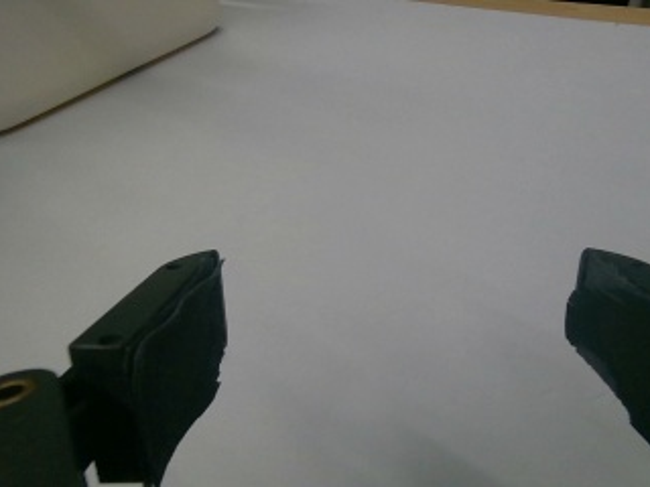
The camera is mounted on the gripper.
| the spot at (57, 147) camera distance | 30.8 cm. |
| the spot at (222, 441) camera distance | 14.5 cm. |
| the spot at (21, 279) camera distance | 21.8 cm. |
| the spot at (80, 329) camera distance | 18.9 cm. |
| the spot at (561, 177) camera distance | 21.0 cm. |
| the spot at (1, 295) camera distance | 21.2 cm. |
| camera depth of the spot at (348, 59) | 34.5 cm. |
